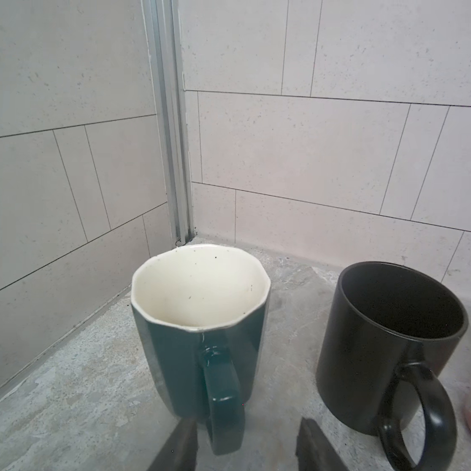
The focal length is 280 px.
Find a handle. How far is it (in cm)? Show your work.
Location: (226, 410)
Endpoints: (207, 401), (241, 398)
Apparent size = √((241 − 207)² + (401 − 398)²) = 34 px
Real size ≈ 1.5 cm
Depth = focal length × real size ÷ apparent size = 280 × 1.5 ÷ 34 = 12.4 cm
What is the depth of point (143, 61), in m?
0.369
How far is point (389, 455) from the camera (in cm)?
18.5
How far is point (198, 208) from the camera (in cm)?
49.3
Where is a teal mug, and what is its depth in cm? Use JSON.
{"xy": [201, 289], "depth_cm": 21.3}
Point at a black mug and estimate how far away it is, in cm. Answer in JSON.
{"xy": [384, 334], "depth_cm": 16.7}
